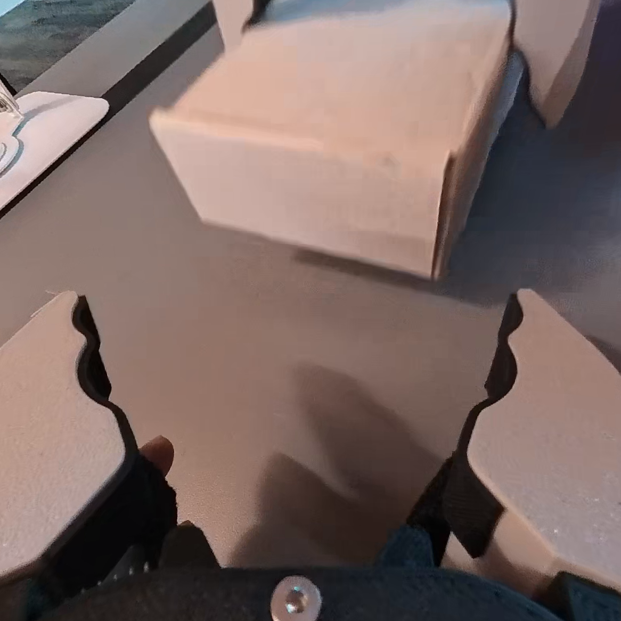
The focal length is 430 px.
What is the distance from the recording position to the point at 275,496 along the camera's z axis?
0.160m

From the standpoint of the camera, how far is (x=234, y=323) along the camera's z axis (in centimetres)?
21.1

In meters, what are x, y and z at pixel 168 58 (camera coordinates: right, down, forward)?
(-0.141, -0.247, 0.413)

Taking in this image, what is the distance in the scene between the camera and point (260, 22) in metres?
0.177

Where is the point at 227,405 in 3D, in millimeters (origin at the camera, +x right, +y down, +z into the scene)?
(-37, 41, 187)

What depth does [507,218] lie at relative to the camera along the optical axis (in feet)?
0.669

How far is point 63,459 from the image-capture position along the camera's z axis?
0.228 feet

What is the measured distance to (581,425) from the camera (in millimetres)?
78

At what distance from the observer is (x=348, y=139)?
127mm

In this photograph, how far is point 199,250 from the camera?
0.809ft

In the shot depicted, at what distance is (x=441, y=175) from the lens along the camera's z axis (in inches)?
4.63

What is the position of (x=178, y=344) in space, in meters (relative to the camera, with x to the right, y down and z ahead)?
(-0.067, 0.017, 0.212)
